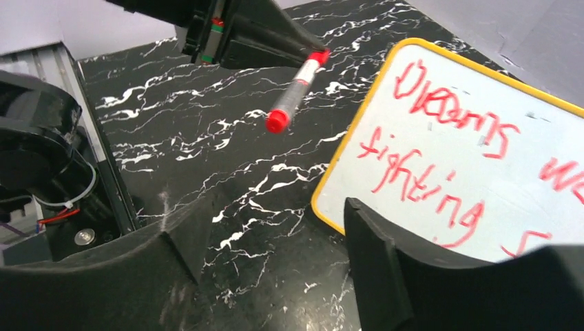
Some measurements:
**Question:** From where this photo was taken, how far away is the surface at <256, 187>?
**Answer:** 0.39 m.

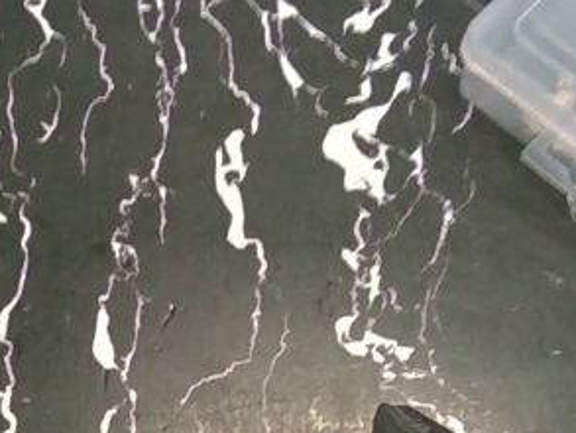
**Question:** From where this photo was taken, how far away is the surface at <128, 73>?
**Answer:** 0.38 m.

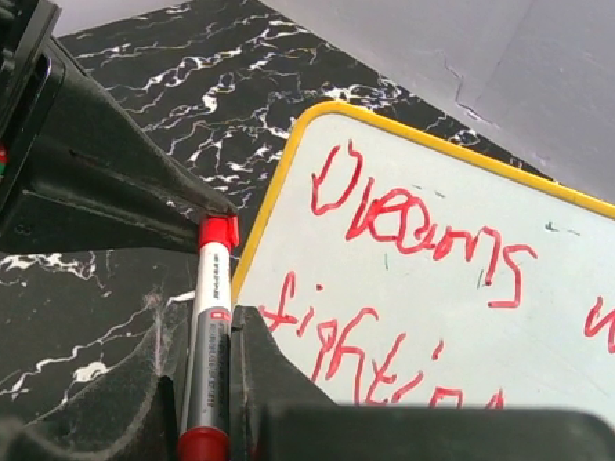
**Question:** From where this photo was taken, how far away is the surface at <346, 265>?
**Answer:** 0.30 m.

